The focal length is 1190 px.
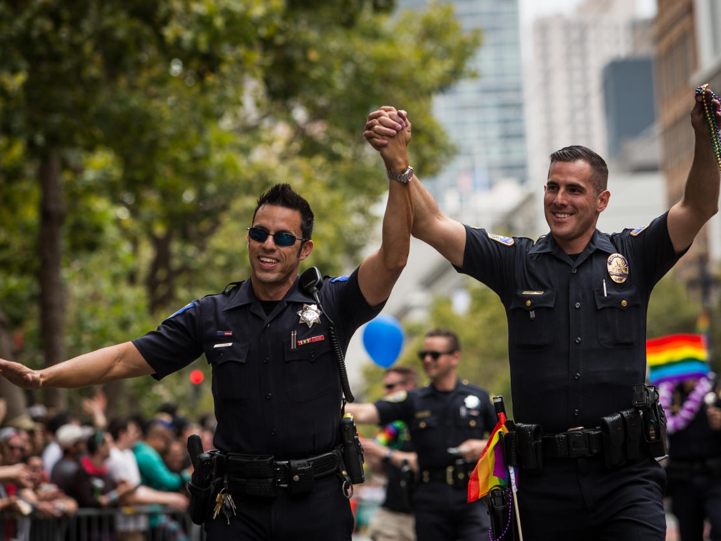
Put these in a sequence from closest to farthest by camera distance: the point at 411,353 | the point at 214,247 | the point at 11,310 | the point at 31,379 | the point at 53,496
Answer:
the point at 31,379 → the point at 53,496 → the point at 11,310 → the point at 214,247 → the point at 411,353

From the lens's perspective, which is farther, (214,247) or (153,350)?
(214,247)

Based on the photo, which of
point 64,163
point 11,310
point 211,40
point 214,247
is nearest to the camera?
point 211,40

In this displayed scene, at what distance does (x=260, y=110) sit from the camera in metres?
24.5

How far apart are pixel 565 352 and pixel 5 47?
10.2m

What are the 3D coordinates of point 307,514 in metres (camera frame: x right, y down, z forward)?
(-0.24, 1.09, 5.32)

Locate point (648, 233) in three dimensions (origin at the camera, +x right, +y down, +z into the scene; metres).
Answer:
(1.33, -0.17, 5.47)

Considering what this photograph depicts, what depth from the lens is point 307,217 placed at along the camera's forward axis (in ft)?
18.6

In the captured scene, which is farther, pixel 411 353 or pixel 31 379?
pixel 411 353

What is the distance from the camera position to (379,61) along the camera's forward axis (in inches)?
922

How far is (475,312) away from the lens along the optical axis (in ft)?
172

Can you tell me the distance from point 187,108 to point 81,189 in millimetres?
2933

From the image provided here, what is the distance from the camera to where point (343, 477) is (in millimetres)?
5493

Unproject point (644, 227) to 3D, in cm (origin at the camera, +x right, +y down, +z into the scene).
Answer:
(133, -20, 555)

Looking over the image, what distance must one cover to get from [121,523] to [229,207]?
13.3m

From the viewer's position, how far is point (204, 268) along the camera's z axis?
2644 cm

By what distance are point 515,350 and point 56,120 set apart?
968cm

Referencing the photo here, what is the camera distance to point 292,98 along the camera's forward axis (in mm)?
17835

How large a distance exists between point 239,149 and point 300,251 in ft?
57.7

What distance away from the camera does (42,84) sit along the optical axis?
46.7 ft

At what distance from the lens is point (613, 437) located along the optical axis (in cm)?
517

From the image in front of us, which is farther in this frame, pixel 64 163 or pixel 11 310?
pixel 11 310

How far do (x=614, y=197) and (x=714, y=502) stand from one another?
229ft
